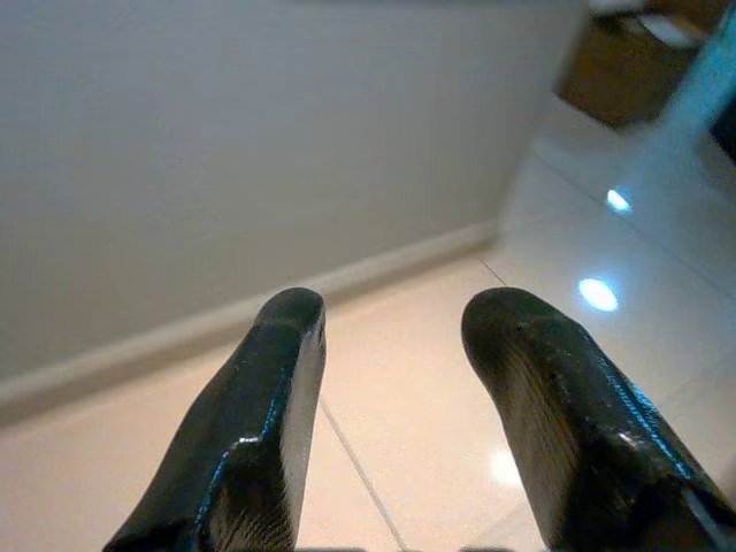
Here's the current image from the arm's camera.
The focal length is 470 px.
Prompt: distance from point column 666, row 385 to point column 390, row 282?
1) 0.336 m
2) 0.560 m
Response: 2

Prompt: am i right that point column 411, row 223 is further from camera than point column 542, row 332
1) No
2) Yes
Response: 2

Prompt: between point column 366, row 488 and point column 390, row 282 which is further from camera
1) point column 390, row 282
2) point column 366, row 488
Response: 1

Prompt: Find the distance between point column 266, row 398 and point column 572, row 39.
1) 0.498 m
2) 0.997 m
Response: 2

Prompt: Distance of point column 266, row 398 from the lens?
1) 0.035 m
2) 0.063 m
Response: 2

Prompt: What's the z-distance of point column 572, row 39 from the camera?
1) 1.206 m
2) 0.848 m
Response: 2

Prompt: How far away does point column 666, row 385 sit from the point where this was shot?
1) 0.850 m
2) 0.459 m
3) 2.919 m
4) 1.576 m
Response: 1

